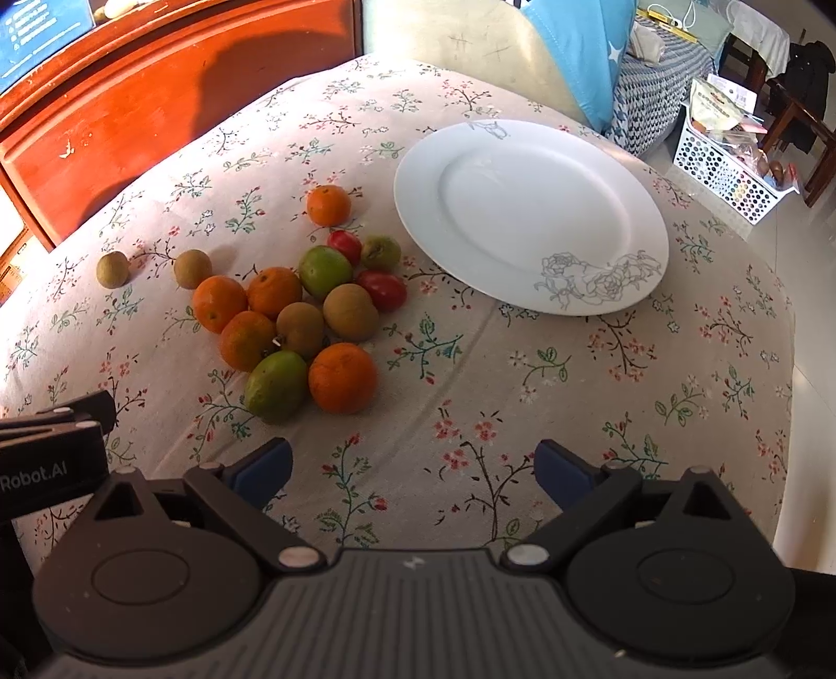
Would turning the camera left swing it away from or toward the green fruit seen at <277, 385>?
Answer:
Toward
Suppose the image is cut down the middle and the two halves trade places. Would the green fruit seen at <277, 385> then sit in the left-hand half?
Answer:
No
